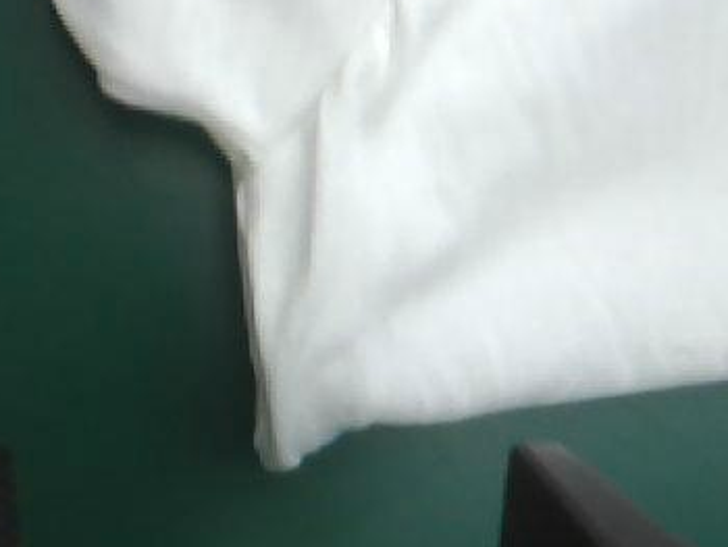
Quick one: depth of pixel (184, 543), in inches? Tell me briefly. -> I'd say 7.9 in.
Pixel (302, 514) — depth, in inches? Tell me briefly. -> I'd estimate 8.0 in.
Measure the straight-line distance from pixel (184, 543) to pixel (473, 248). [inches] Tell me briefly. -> ~3.2 in
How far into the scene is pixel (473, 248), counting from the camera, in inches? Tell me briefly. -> I'd say 7.8 in.
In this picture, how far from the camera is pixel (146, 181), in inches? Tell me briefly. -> I'd estimate 7.6 in.
